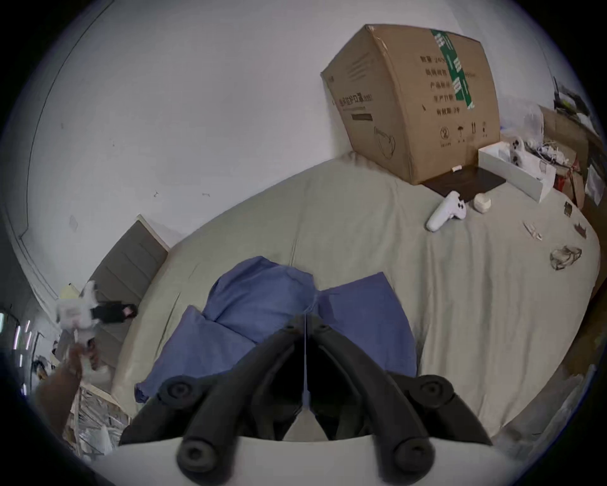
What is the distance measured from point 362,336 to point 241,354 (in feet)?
0.775

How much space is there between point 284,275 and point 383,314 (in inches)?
9.10

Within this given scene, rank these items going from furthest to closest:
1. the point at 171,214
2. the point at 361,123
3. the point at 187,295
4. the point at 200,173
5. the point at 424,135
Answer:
the point at 171,214, the point at 200,173, the point at 361,123, the point at 187,295, the point at 424,135

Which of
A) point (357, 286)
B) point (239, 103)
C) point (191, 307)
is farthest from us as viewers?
point (239, 103)

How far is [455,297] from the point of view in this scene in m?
0.211

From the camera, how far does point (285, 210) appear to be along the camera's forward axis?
27.06 inches

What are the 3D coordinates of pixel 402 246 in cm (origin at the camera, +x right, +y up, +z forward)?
(20.6, -0.6, 33.7)

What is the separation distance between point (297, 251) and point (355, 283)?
0.634 feet

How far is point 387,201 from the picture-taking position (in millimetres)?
464

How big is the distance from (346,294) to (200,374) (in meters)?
0.371

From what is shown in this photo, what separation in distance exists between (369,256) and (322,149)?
81.7 cm

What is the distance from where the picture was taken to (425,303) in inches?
9.21

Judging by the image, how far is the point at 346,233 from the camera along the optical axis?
0.440 m

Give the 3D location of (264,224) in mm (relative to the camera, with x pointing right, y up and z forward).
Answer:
(-151, 71, 677)

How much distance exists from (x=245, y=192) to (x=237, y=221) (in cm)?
30.1

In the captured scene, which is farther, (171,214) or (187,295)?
(171,214)

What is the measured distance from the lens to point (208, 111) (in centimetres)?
72.5

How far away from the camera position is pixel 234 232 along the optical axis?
75.9cm

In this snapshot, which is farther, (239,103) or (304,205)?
(239,103)

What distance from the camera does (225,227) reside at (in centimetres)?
85.5

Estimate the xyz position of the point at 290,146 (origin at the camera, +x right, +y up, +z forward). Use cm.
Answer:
(-7.5, 54.4, 91.8)

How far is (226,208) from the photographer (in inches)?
43.24

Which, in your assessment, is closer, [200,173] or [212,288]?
[212,288]
